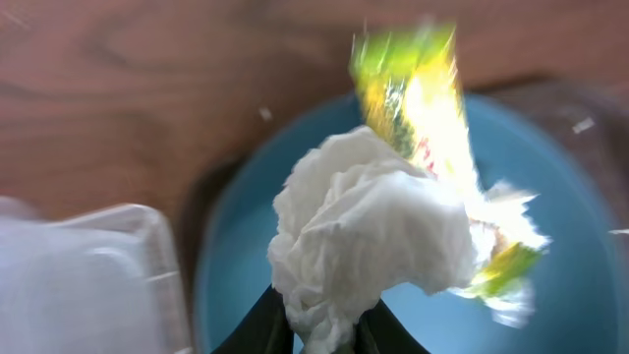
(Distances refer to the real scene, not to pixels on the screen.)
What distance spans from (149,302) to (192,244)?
41 millimetres

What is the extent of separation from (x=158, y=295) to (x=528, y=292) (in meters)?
0.218

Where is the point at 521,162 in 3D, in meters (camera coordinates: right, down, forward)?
(0.112, -0.008, 0.173)

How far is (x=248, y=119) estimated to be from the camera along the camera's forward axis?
0.709 feet

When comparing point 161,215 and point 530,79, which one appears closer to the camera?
point 161,215

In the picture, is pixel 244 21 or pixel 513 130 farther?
pixel 244 21

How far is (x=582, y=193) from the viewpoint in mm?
161

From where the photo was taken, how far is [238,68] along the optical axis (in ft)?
0.730

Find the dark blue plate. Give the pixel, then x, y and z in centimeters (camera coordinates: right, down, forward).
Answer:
(550,197), at (12.5, 1.0, 16.9)

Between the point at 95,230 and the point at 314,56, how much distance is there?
183 mm

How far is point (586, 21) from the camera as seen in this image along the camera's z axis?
0.234m

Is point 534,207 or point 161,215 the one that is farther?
point 161,215

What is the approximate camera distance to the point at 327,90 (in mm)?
221

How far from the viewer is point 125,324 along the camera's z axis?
0.188 meters

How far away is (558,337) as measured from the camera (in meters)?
0.169

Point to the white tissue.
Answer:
(364, 226)

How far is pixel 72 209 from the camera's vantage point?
0.666 feet

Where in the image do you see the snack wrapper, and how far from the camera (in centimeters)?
[413, 88], 14.7 centimeters

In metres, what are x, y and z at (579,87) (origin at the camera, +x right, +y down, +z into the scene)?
(0.186, -0.065, 0.224)

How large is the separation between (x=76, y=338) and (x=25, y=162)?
0.118 metres
